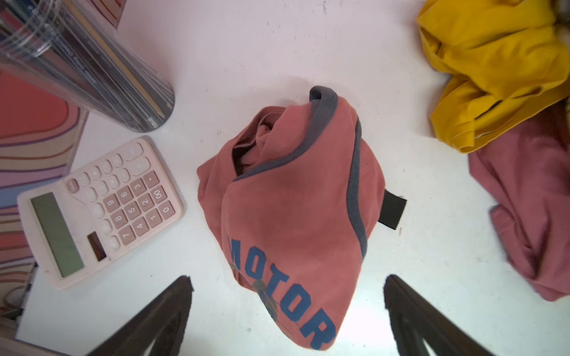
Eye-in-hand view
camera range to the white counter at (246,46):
293 mm
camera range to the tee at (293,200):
168 mm
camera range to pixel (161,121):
273 mm
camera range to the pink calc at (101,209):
240 mm
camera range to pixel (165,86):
270 mm
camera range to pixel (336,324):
154 mm
